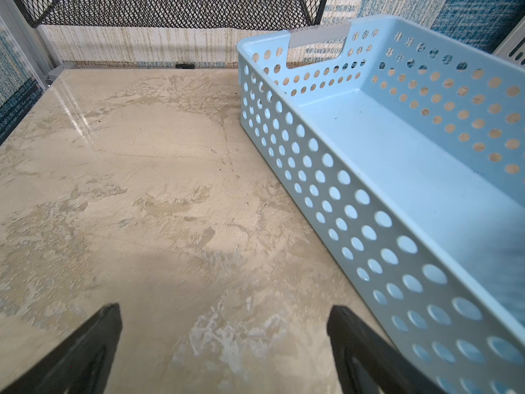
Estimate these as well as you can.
### Left or right of the gripper: the light blue basket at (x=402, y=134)? Reply in plain English.
Easy: right.

### In the image seen by the wrist camera, must the arm shift upward or downward to aim at the light blue basket? Reply in plain English.
The gripper should go up.

### How far forward of the tool tip is the light blue basket, along the tool axis? Reply in plain English.
7.7 inches ahead.

